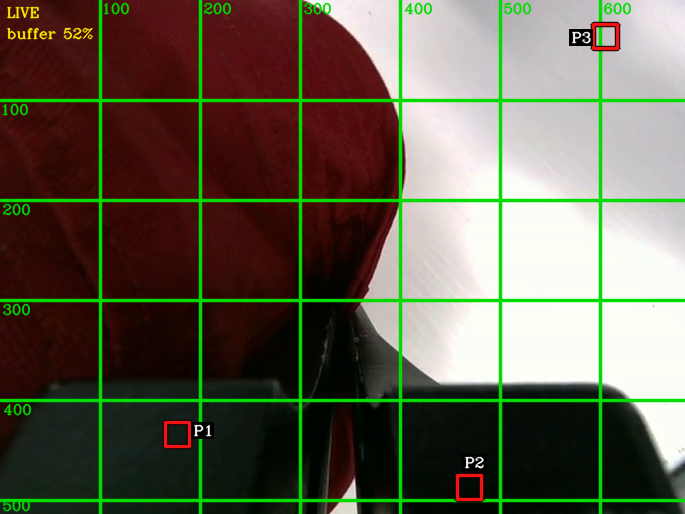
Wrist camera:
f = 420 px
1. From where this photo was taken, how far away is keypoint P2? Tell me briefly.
Looks like 3.0 cm.
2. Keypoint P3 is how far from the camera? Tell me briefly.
About 23.0 cm from the camera.
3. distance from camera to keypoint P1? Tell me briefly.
Depth: 3.2 cm.
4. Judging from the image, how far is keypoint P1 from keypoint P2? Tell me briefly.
Somewhere around 2.2 cm.
